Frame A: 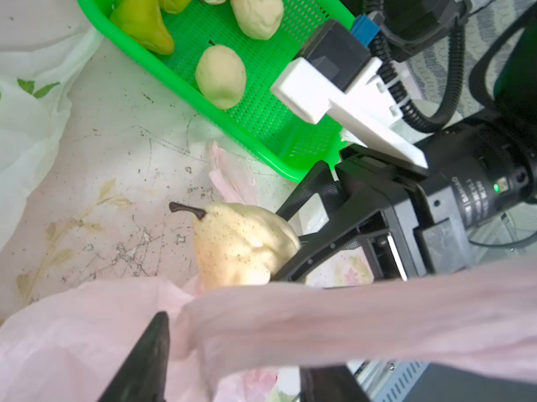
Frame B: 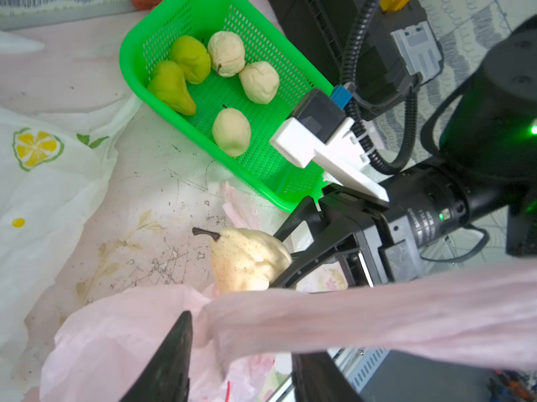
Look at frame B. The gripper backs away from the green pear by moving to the right.
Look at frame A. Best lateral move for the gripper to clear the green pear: right.
